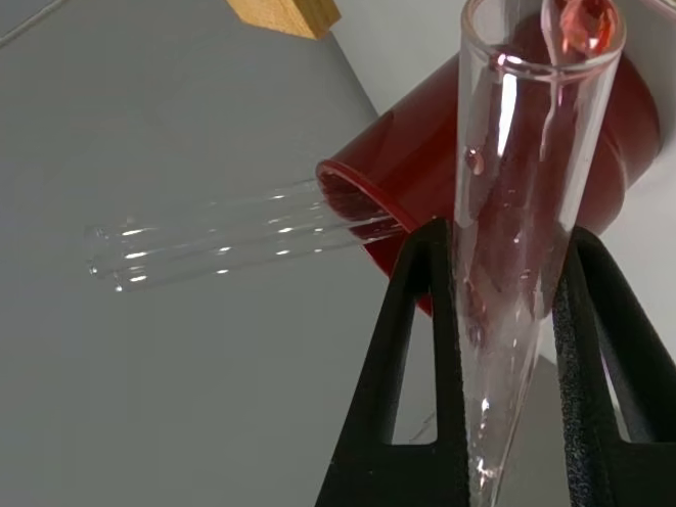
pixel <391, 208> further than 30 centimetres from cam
No.
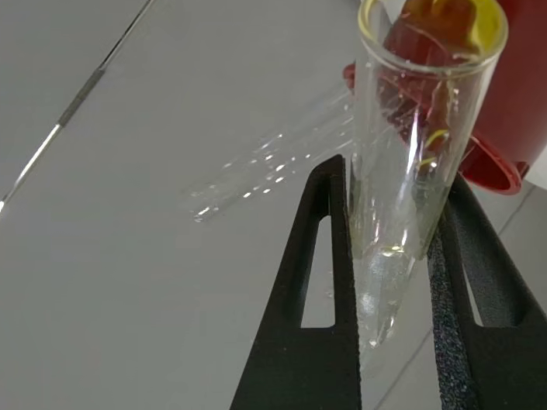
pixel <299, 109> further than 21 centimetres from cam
Yes.
